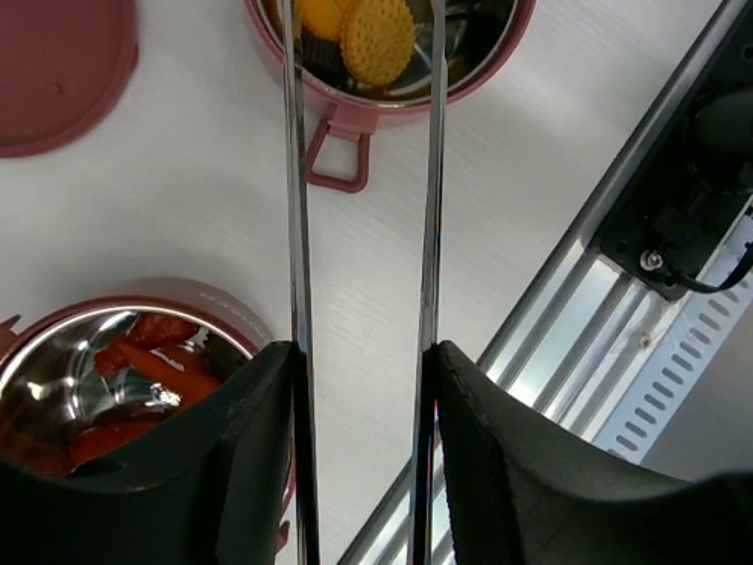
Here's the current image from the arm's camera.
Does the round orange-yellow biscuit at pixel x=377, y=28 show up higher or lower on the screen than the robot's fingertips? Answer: higher
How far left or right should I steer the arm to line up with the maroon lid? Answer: left by 0.19 m
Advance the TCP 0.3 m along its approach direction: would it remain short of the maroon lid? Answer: no
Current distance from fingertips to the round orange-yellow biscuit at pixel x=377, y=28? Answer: 0.22 m
